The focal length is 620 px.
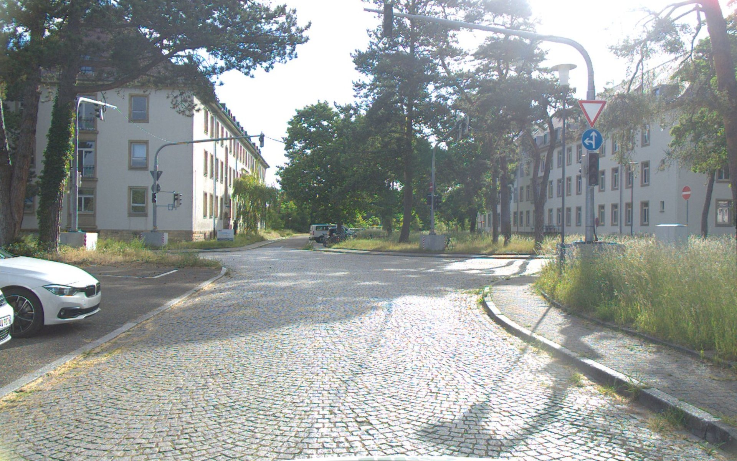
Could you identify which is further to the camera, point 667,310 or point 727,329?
point 667,310

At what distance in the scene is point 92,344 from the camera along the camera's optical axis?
337 inches

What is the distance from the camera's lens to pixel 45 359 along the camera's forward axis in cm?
750

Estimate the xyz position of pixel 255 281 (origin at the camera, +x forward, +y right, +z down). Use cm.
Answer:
(1790, -345, 149)

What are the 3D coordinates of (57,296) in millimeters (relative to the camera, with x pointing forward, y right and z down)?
(8554, -4372, 911)

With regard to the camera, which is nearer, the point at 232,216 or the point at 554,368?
the point at 554,368

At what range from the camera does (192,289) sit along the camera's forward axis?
15532 millimetres

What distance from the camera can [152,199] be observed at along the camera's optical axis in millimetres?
48516

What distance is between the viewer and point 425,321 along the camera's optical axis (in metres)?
10.6

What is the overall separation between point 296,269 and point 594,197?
52.8 m

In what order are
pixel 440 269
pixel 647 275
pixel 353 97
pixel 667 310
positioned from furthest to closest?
pixel 353 97 > pixel 440 269 > pixel 647 275 > pixel 667 310

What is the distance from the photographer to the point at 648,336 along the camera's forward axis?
27.5 ft

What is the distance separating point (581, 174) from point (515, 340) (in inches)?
2616

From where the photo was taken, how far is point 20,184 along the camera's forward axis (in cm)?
2113

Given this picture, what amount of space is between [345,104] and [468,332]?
38.7 meters

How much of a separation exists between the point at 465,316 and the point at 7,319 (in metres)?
7.45

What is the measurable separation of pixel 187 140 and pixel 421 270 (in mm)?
31566

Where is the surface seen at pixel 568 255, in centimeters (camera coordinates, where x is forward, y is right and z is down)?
(1567, 491, 70)

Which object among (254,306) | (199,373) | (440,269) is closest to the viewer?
(199,373)

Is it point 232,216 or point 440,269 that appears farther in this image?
point 232,216

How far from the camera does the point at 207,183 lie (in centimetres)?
5508

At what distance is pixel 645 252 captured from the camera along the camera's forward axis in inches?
393

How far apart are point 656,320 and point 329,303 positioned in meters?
6.29
